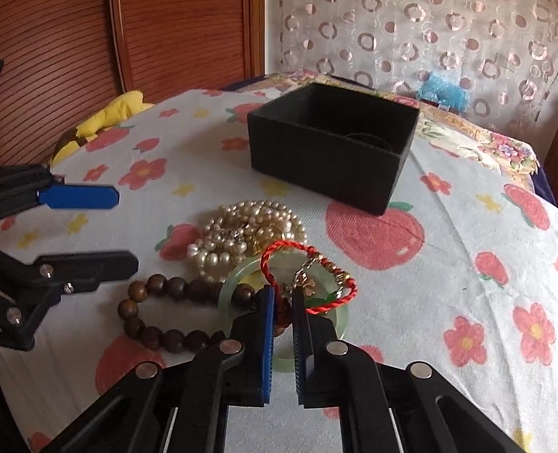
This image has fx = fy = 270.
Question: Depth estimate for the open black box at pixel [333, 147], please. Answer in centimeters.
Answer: 18.6cm

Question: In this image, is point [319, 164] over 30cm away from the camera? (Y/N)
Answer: N

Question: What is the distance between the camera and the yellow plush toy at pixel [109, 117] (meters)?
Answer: 0.533m

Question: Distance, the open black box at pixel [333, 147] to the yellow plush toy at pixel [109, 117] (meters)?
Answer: 0.613m

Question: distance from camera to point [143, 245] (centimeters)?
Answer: 18.4cm

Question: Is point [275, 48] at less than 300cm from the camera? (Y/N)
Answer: Y

